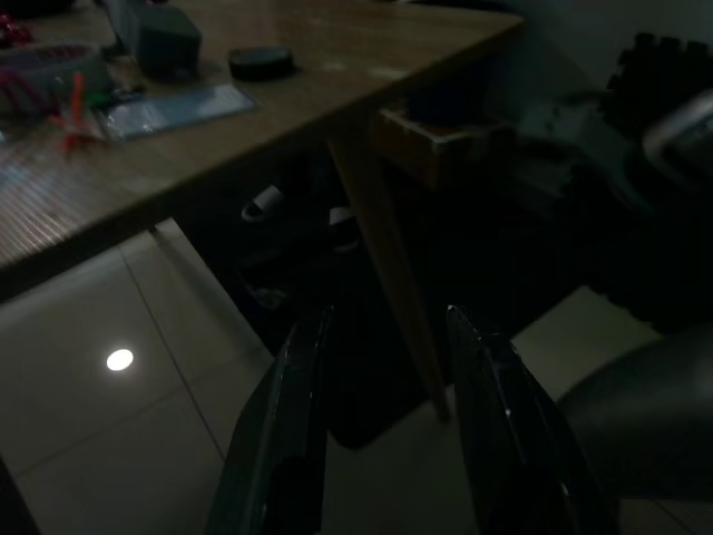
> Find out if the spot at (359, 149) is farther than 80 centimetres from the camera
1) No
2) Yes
1) No
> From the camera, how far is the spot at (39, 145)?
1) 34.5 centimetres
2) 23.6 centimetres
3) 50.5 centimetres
1) 34.5 centimetres
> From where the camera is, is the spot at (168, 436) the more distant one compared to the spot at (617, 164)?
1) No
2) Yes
2) Yes
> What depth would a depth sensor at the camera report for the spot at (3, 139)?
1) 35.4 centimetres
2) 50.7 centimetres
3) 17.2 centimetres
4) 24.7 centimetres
1) 35.4 centimetres
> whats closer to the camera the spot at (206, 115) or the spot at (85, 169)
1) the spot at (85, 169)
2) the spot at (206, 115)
1) the spot at (85, 169)
